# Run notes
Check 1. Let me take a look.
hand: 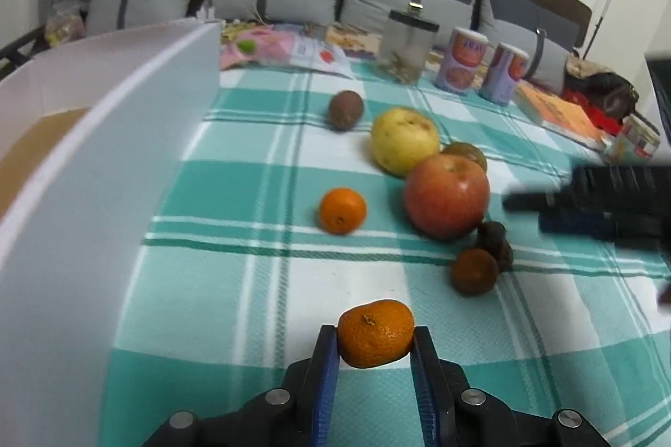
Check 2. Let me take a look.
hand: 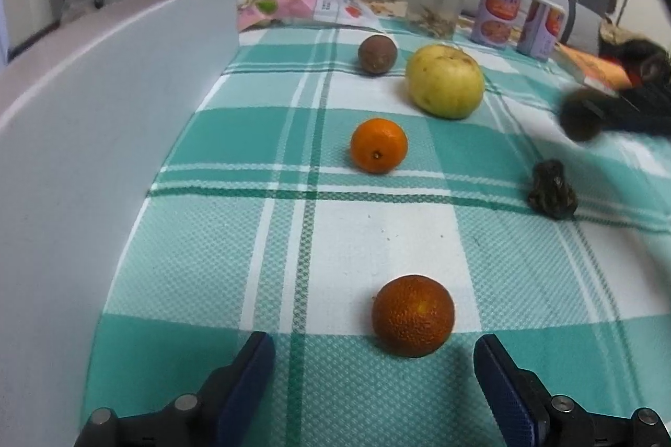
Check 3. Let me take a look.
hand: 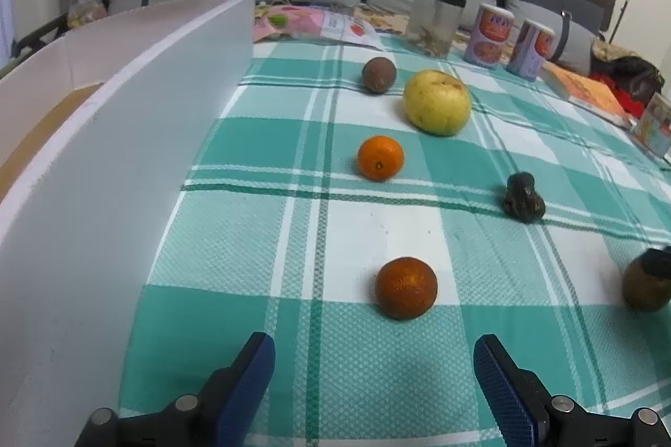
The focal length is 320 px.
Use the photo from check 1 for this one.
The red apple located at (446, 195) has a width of 0.07 m.
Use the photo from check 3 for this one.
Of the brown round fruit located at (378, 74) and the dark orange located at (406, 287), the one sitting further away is the brown round fruit.
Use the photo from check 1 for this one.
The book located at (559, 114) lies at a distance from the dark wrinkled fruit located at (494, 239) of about 0.54 m.
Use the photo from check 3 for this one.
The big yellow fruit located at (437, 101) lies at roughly 0.26 m from the camera.
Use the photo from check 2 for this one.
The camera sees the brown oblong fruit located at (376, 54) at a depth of 0.26 m.
